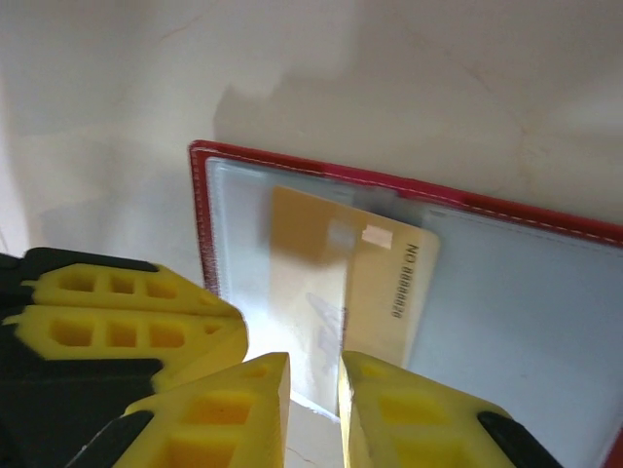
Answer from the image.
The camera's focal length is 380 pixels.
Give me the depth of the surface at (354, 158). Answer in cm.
11.2 cm
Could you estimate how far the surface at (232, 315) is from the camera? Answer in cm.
13.0 cm
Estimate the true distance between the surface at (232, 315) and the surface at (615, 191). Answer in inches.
4.3 in
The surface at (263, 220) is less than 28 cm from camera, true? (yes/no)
Yes
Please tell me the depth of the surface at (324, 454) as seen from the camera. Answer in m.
0.175 m
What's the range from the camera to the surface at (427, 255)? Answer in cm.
10.8 cm
